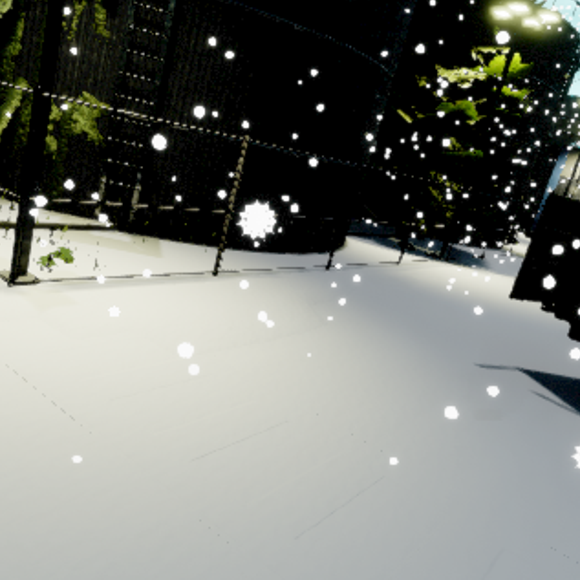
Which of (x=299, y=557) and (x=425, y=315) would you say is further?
(x=425, y=315)

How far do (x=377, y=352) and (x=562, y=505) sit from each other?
4.52m

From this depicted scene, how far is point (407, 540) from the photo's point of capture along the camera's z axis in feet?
19.3

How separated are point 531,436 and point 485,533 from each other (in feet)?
11.3

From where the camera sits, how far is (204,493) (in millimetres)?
5643

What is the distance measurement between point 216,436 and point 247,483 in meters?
0.89

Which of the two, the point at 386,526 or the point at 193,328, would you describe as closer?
the point at 386,526

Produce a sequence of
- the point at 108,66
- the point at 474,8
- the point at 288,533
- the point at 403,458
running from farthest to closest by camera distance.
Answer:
1. the point at 474,8
2. the point at 108,66
3. the point at 403,458
4. the point at 288,533

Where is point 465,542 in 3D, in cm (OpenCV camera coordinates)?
(177, 260, 611)

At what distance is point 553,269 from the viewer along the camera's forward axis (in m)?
12.3

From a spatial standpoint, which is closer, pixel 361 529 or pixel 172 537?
pixel 172 537

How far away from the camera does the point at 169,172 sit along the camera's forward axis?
48.9ft

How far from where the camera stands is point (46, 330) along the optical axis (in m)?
8.24

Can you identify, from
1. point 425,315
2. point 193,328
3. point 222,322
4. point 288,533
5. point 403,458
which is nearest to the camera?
point 288,533

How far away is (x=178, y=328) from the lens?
9.45 meters

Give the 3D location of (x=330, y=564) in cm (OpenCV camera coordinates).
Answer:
(34, 244, 519)

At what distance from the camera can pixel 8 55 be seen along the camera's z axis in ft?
43.9

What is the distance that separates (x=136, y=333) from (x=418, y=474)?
462 cm

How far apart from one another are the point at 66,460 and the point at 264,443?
2311 millimetres

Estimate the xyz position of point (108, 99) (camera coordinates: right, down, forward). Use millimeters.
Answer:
(-4444, -4599, 13997)

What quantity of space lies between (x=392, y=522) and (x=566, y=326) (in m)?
14.9

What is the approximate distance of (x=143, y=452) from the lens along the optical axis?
19.7ft

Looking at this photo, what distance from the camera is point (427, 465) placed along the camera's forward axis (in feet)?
24.6
